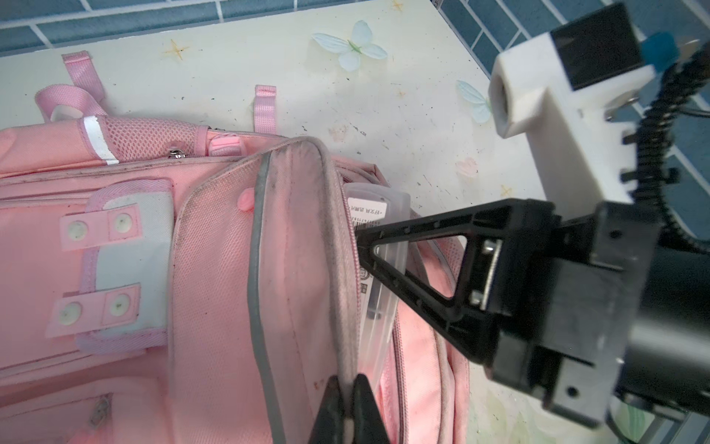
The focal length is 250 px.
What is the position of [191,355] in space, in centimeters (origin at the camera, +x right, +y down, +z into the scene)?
(-10.3, 7.1, 16.5)

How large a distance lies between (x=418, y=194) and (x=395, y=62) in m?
0.23

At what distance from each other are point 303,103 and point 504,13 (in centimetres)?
40.1

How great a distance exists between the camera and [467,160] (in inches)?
14.83

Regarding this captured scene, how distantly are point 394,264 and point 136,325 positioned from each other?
0.590ft

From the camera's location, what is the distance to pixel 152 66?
12.12 inches

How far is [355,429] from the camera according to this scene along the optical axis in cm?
6.9

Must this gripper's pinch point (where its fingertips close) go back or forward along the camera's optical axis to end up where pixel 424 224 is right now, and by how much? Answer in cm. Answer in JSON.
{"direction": "forward", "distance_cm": 3.0}

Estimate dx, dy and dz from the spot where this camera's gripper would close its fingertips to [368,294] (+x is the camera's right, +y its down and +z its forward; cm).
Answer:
(1.3, -2.2, 4.7)

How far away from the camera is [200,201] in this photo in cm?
19.1

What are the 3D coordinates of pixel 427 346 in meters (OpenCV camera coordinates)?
(0.056, 0.069, 0.172)

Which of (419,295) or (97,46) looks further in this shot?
(97,46)

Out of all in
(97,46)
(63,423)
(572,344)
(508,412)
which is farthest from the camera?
(97,46)

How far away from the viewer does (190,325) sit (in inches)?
6.66

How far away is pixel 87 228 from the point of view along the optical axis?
0.610 feet

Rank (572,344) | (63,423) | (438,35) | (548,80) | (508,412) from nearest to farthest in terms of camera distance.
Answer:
(572,344) → (548,80) → (63,423) → (508,412) → (438,35)

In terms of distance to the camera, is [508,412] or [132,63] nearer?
[508,412]

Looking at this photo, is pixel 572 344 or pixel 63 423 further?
pixel 63 423

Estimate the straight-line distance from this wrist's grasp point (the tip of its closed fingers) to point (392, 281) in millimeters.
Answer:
52

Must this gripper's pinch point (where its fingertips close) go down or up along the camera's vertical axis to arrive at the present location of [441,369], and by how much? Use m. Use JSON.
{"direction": "down", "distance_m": 0.035}

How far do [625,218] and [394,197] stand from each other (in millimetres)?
91

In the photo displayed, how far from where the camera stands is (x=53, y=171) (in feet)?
0.66

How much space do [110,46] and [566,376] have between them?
0.50 meters

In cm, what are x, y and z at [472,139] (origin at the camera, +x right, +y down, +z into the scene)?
(20.0, -14.8, 39.2)

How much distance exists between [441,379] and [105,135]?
327mm

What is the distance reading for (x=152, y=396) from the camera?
0.535 feet

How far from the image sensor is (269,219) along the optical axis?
0.13 metres
